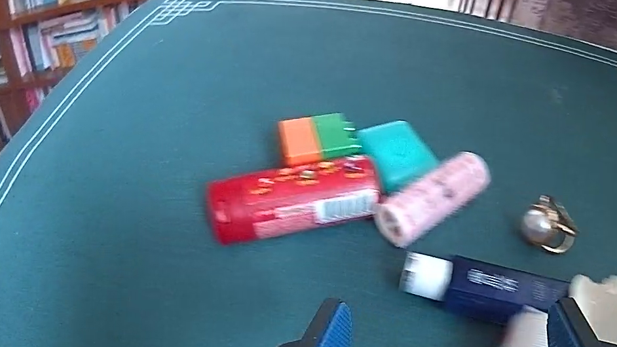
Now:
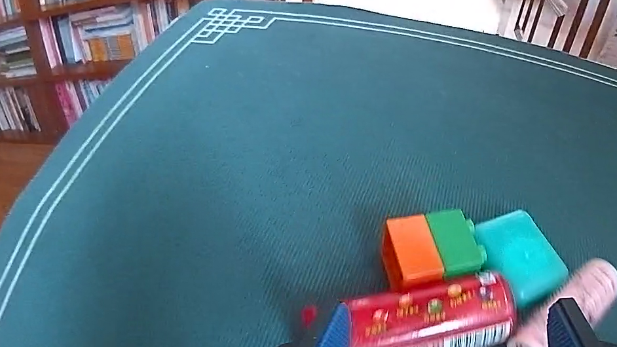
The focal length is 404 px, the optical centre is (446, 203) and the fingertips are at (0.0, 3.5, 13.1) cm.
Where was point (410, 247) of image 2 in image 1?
[294, 136]
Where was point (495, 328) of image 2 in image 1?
[360, 195]
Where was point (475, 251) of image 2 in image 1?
[347, 140]
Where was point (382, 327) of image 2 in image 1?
[265, 190]
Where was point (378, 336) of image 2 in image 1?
[262, 197]
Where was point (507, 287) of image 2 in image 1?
[376, 168]
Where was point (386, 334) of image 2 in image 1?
[269, 196]
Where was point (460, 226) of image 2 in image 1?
[337, 123]
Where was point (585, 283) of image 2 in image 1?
[448, 168]
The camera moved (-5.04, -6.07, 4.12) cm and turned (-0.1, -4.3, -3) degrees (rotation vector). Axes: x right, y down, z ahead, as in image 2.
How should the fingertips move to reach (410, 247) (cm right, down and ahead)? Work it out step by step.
Same point in image 1: (294, 136)
Lens distortion: small
Without the rotation = (294, 136) rotated by (0.1, 4.3, 3) degrees = (331, 130)
Shift in y = 130 - 247 = -117 px
Pixels from centre = 130 - 203 = -73 px
Depth = (focal length * move down - pixels from centre * move ahead) / shift = (404 * (-6.07) - (-73) * 4.12) / (-117) = (-2452.28 - (-300.76)) / (-117) = -2151.52 / (-117) = 18.4 cm
Right of the camera = (x - centre x) * depth / focal length = (410 - 446) * 18.4 / 404 = -1.6 cm
Down from the camera = (y - centre y) * depth / focal length = (247 - 203) * 18.4 / 404 = 2.0 cm
From the fingertips = (right, down, depth) - fingertips = (-1.6, 2.0, 18.4) - (0.0, 3.5, 13.1) = (-1.6, -1.5, 5.3) cm
Between the fingers? no
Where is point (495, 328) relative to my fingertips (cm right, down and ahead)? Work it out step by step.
Same point in image 1: (360, 195)
Lens distortion: small
Without the rotation = (360, 195) rotated by (0.1, 4.3, 3) degrees = (392, 191)
Shift in y = 191 - 328 = -137 px
Pixels from centre = 191 - 203 = -12 px
Depth = (focal length * move down - pixels from centre * move ahead) / shift = (404 * (-6.07) - (-12) * 4.12) / (-137) = (-2452.28 - (-49.44)) / (-137) = -2402.84 / (-137) = 17.5 cm
Right of the camera ≈ 2.2 cm
Down from the camera ≈ 5.6 cm
From the fingertips = (right, down, depth) - fingertips = (2.2, 5.6, 17.5) - (0.0, 3.5, 13.1) = (2.2, 2.1, 4.4) cm
Between the fingers? no
